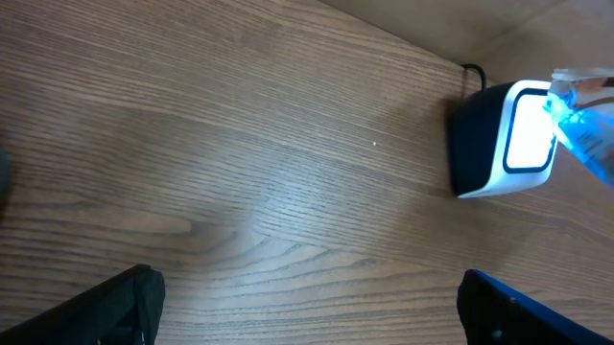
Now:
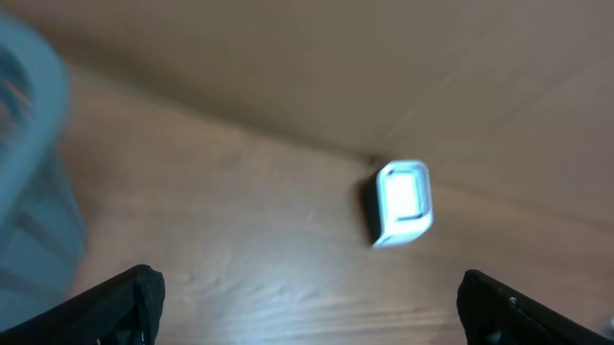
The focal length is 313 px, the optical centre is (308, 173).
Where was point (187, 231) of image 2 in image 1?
[190, 154]
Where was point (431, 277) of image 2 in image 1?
[517, 242]
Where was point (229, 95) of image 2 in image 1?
out of view
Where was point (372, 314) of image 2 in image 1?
[440, 288]
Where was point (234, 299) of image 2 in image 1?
[260, 262]
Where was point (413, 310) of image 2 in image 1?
hidden
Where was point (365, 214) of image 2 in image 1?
[449, 148]
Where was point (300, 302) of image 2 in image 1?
[351, 269]
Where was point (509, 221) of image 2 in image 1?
out of view
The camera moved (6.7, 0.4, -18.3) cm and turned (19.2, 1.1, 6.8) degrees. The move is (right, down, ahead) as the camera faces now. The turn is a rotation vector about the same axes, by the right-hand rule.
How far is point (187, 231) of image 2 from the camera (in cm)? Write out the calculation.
Match in image 1: (190, 154)
Lens distortion: small
Corrected for the turn = (190, 154) rotated by (-19.2, -1.1, -6.8) degrees = (183, 277)
Shift in y = 277 − 231 = 46 px
Pixels from centre = 277 − 173 = 104 px
Depth = (focal length × move down − pixels from centre × move ahead) / shift = (313 × 0.4 − 104 × (-18.3)) / 46 = (125.2 − (-1903.2)) / 46 = 2028.4 / 46 = 44.1 cm
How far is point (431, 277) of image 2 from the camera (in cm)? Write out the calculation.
Match in image 1: (517, 242)
Lens distortion: small
Corrected for the turn = (517, 242) rotated by (-19.2, -1.1, -6.8) degrees = (549, 333)
Shift in x = 549 − 431 = 118 px
Pixels from centre = 549 − 308 = 241 px
Depth = (focal length × move right − pixels from centre × move ahead) / shift = (313 × 6.7 − 241 × (-18.3)) / 118 = (2097.1 − (-4410.3)) / 118 = 6507.4 / 118 = 55.1 cm
